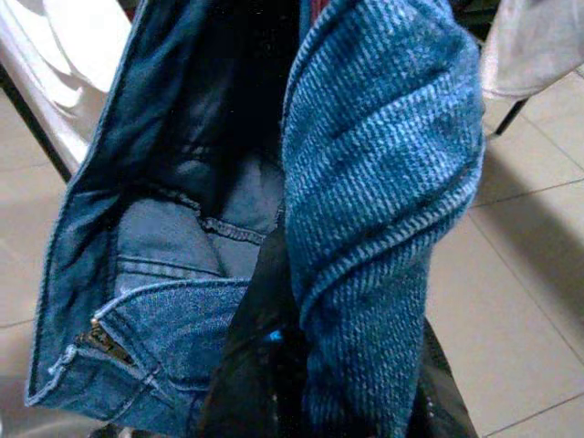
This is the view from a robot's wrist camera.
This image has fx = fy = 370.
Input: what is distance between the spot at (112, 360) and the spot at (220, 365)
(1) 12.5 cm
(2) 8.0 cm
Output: 2
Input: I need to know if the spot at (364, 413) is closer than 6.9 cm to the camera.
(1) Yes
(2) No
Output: 1
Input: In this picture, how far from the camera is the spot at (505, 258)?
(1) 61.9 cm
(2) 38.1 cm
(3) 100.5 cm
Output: 3
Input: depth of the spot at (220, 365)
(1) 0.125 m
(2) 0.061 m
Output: 2
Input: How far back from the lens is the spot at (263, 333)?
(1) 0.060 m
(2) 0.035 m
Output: 1
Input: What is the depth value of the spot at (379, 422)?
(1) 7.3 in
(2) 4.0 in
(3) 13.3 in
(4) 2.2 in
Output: 4
